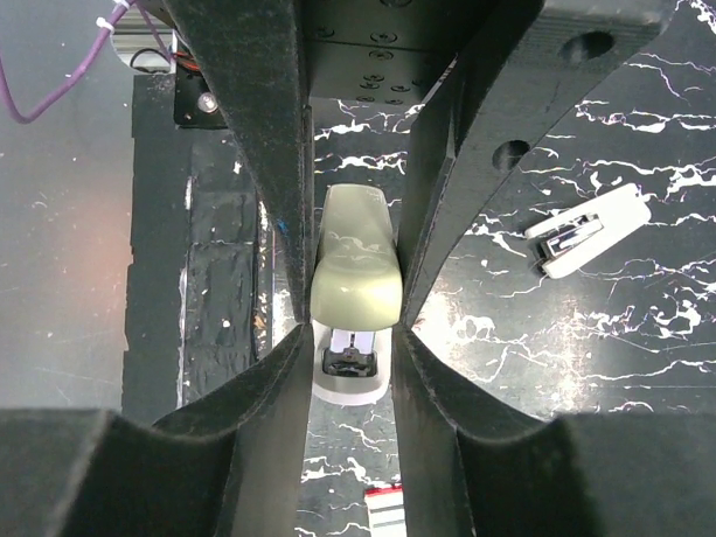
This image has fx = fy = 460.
The distance between the lens and point <299, 525> is 404 mm.
As the crow flies, point <374, 510> to point <438, 46> is 391 mm.
The depth of point <438, 46> is 111 mm.
Along the camera's viewing axis, point <374, 510> is 398 mm out.
Checking point <522, 88> against point <556, 190>, the farther from the camera turns out to be point <556, 190>.
